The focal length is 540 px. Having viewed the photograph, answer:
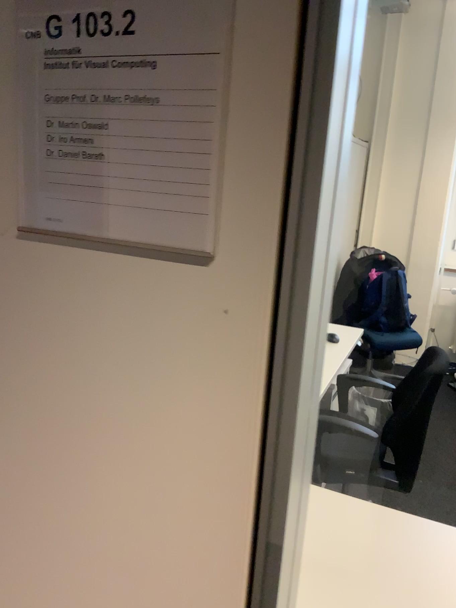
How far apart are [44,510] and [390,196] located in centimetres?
438

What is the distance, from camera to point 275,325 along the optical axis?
450 mm

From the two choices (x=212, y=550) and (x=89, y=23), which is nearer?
(x=89, y=23)

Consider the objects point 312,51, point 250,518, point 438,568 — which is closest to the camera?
point 312,51

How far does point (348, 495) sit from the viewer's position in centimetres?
189

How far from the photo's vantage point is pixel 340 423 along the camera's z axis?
2093mm

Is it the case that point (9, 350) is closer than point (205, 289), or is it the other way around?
point (205, 289)

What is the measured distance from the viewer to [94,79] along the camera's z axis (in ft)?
1.58

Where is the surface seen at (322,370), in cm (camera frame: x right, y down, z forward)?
(18, 13, 105)

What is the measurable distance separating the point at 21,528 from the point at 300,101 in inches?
21.4

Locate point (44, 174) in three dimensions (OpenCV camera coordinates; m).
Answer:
(-0.18, -0.12, 0.51)

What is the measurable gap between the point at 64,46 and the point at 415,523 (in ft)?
4.37

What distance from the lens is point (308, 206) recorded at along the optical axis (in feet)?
1.36

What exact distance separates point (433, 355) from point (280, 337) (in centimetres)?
67

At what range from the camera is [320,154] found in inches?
15.8

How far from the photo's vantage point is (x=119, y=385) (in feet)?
1.69

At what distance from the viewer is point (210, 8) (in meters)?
0.42

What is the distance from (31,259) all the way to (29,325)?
7 centimetres

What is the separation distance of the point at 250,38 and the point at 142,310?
24cm

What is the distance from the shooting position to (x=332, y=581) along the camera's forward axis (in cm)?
117

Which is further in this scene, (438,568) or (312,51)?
(438,568)

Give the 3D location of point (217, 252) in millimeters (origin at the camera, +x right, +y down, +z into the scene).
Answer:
(-9, -43, 449)

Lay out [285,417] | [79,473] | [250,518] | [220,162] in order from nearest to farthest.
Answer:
1. [220,162]
2. [285,417]
3. [250,518]
4. [79,473]
